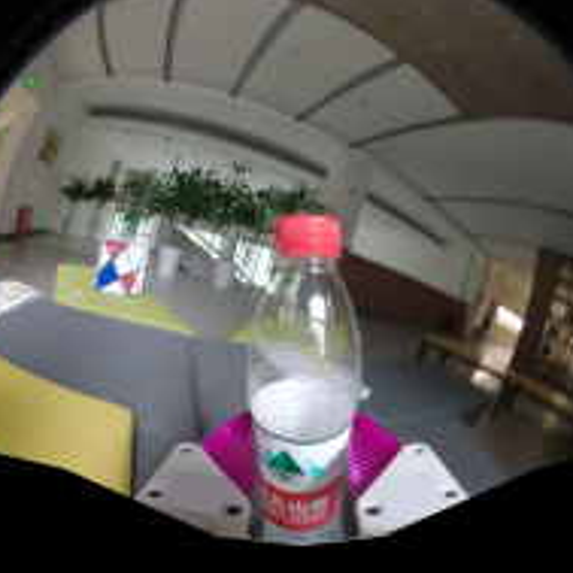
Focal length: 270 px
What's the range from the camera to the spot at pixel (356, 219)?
~4832 millimetres
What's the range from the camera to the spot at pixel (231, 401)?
~513 millimetres
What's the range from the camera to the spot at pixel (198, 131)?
~4921 millimetres
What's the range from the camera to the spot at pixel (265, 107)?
~3737 millimetres
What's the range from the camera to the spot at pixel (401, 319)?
~6427 millimetres
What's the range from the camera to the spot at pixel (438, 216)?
~6360 millimetres
